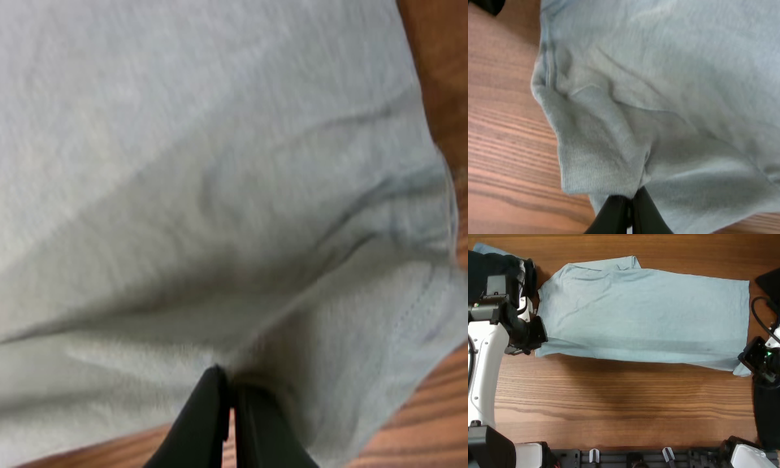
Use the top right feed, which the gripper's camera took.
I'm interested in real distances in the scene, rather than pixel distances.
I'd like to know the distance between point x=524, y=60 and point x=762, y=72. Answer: The direct distance between point x=524, y=60 and point x=762, y=72 works out to 10.5in.
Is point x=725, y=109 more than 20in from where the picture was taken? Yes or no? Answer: No
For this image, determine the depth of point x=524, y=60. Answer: Along the camera's viewing axis, point x=524, y=60 is 8.6in out.
